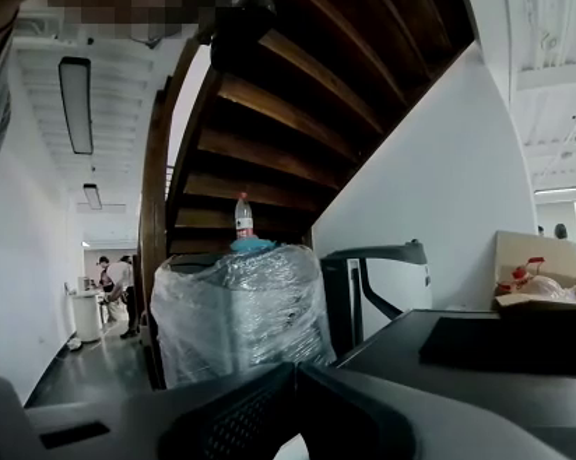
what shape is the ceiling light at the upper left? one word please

rectangular

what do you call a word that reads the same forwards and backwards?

a palindrome

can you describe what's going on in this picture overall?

it's an indoor space with white walls and a dark wooden staircase seen from underneath. something bulky wrapped in clear plastic stands below the stairs with a bottle on top, and an open cardboard box sits off to the right. a couple of people are in the background down a hallway on the left.

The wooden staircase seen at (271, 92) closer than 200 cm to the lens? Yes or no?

yes

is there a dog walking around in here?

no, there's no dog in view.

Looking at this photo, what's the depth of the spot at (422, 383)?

In this image, the depth of the spot at (422, 383) is roughly 20.3 cm.

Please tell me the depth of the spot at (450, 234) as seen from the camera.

From where the picture was taken, the spot at (450, 234) is about 118.2 cm away.

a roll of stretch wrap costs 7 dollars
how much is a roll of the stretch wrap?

a roll of stretch wrap costs 7 dollars.

